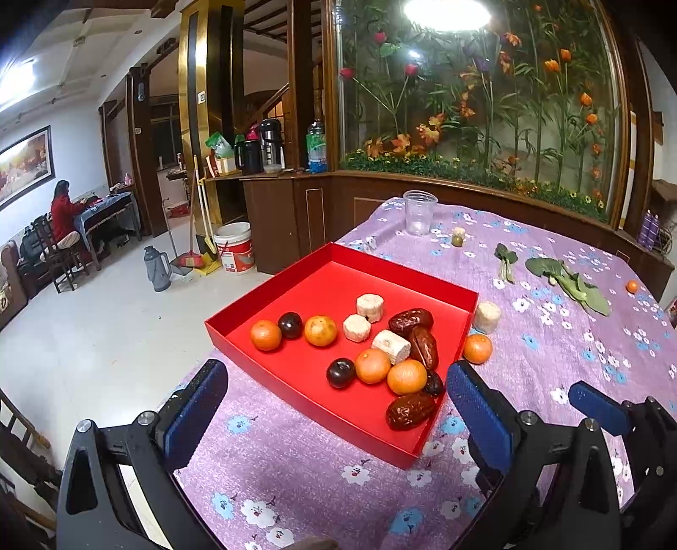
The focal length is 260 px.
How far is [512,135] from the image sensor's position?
998mm

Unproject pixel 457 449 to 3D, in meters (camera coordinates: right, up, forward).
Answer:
(0.099, -0.137, 0.168)

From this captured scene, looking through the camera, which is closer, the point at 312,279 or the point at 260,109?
the point at 312,279

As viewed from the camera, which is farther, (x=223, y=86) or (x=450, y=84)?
(x=223, y=86)

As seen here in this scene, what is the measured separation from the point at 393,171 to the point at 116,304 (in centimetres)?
236.5

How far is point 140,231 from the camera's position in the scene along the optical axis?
9.552ft

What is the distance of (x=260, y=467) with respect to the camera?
0.162 metres

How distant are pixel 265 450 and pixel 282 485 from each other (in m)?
0.034

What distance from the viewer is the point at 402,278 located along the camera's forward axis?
359mm

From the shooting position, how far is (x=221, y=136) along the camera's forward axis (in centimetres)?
157.9

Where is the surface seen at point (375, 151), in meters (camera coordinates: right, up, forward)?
(0.220, 0.780, 1.370)

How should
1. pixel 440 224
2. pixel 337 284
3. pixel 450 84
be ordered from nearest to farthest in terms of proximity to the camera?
pixel 337 284 < pixel 440 224 < pixel 450 84

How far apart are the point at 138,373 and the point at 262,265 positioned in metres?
1.186

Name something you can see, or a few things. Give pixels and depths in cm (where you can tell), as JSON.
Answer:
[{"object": "small green fruit", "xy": [457, 240], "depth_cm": 49.2}, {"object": "red tray", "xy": [322, 279], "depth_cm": 37.5}, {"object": "clear plastic cup", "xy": [419, 212]}]

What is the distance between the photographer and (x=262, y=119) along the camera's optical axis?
1671 mm

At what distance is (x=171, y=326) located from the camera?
142.6cm

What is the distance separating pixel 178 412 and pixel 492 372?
283 mm

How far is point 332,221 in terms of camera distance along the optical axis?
1661 millimetres
